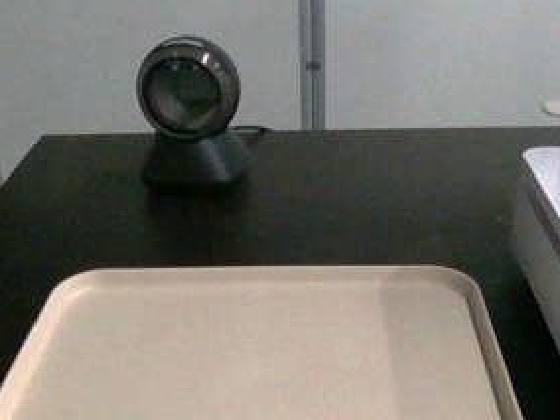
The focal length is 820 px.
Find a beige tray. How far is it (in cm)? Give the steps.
Position in the image: (157, 376)
Endpoints: (7, 378), (508, 378)
Size in the image = 508 - 7 = 501 px
True size ≈ 30.4 cm
Depth = focal length * true size / size in the image = 820 * 30.4 / 501 = 49.8 cm
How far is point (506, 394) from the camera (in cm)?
47.5
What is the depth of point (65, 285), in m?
0.592
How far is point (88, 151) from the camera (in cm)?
83.6
